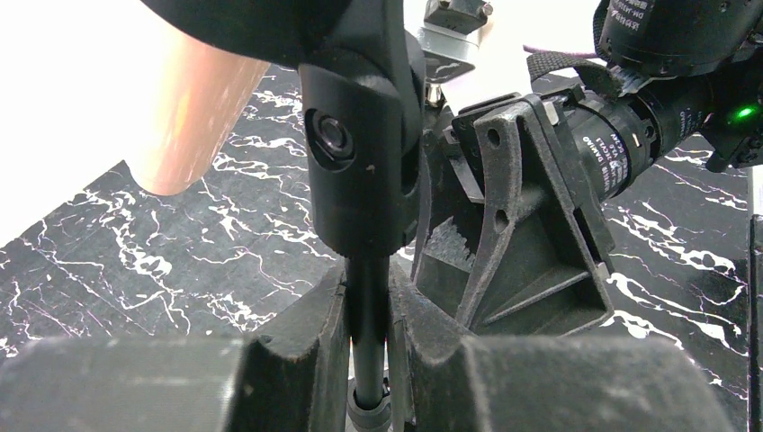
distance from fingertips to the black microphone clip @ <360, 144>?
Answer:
80 mm
